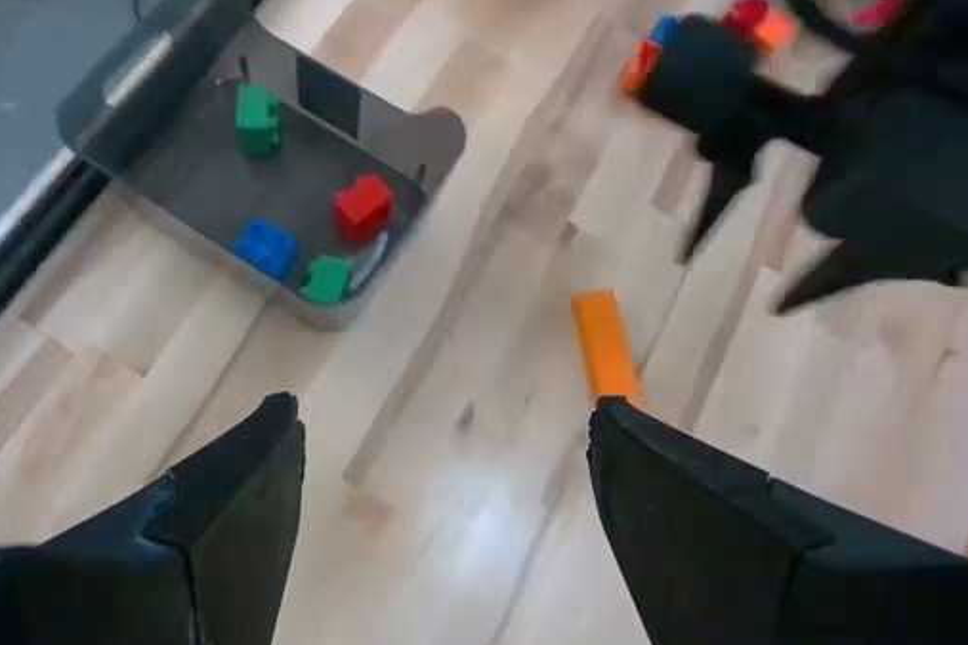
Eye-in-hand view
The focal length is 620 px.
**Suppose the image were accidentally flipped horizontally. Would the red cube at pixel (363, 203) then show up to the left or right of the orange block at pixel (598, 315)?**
right

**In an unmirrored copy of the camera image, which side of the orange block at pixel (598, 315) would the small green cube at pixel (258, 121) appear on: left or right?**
left

